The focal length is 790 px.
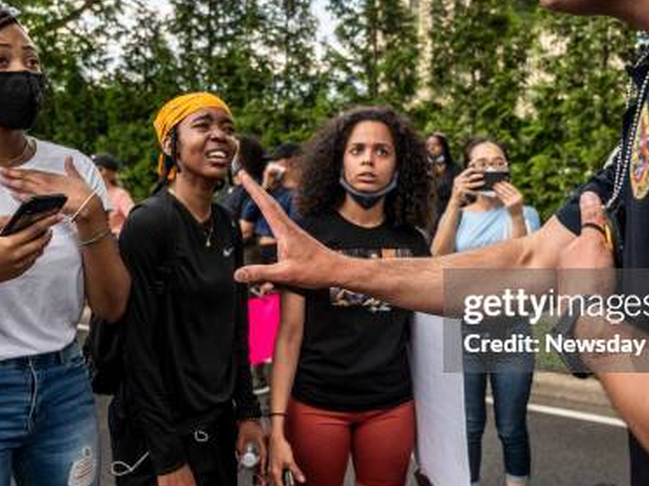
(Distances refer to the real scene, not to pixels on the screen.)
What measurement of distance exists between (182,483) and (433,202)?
1652 millimetres

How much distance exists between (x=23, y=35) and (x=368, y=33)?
833 centimetres

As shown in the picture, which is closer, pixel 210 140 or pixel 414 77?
pixel 210 140

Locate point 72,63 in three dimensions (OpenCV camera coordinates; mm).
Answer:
(-4706, -3361, 14685)

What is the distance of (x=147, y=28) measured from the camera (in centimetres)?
1365

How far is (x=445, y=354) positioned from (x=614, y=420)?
299cm

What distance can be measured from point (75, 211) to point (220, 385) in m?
0.89

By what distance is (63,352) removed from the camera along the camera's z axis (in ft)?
8.00

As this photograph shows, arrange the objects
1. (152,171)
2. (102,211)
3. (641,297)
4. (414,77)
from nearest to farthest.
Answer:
(641,297) → (102,211) → (414,77) → (152,171)

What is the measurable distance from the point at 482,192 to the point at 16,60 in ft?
8.62

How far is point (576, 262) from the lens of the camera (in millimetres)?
1115

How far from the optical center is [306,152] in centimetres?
356

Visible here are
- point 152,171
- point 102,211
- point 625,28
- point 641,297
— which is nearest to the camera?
point 641,297

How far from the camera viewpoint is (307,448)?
306 cm

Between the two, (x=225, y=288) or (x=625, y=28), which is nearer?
(x=225, y=288)

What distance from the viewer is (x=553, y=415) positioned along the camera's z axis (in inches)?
219

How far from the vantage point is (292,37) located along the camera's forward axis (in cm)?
1133

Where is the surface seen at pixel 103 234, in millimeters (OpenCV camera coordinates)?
(-666, -28, 2399)

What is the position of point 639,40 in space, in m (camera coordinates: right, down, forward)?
(3.04, -1.95, 7.43)

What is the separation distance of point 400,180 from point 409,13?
7.30m

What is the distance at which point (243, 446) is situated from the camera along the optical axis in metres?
2.96

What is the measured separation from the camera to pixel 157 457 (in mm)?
2646

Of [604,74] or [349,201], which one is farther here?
[604,74]
